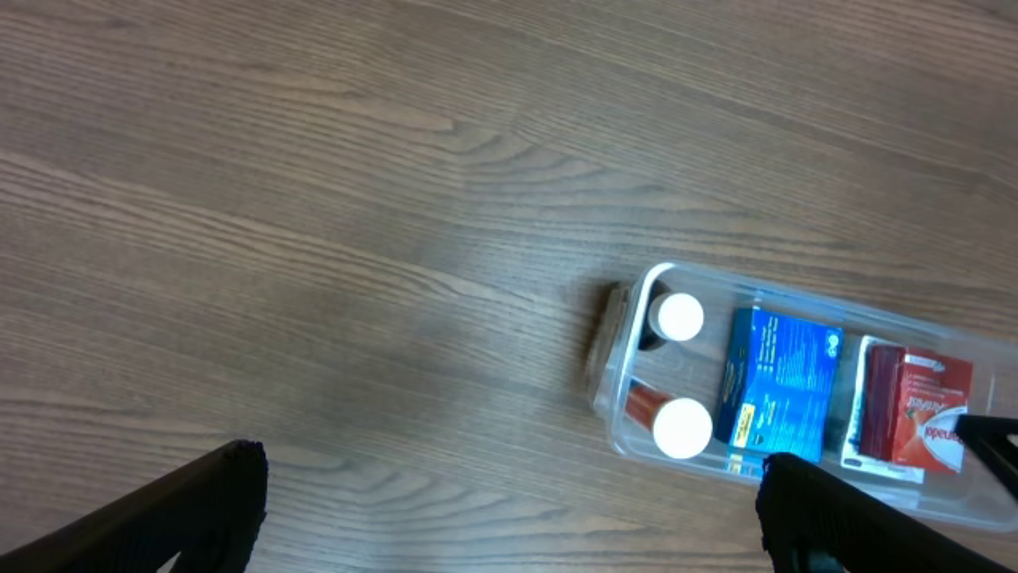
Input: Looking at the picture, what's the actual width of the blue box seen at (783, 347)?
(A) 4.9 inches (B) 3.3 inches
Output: B
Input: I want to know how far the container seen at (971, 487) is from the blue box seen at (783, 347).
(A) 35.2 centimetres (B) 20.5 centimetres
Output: B
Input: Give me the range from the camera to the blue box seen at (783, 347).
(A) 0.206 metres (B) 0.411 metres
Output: B
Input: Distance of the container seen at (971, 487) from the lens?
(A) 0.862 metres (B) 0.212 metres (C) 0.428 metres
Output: C
